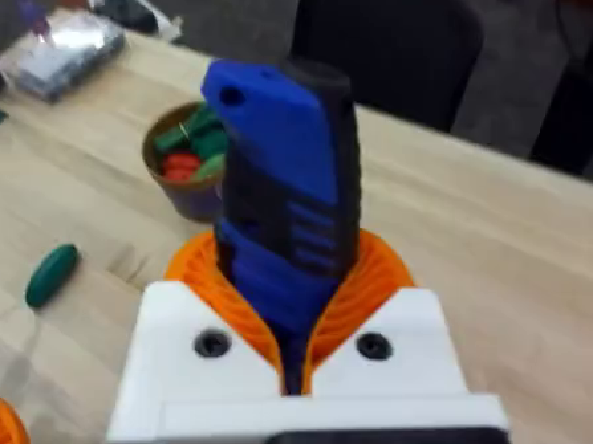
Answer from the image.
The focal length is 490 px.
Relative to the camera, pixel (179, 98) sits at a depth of 810 mm.
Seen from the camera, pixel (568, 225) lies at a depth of 607 mm.
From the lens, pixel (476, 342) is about 539 mm away.
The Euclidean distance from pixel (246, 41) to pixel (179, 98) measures 1654 mm.
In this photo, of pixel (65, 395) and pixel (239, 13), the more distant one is pixel (239, 13).
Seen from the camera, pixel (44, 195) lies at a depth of 718 mm.
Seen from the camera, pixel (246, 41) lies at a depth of 2324 mm.
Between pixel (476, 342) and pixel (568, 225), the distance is 199 mm.
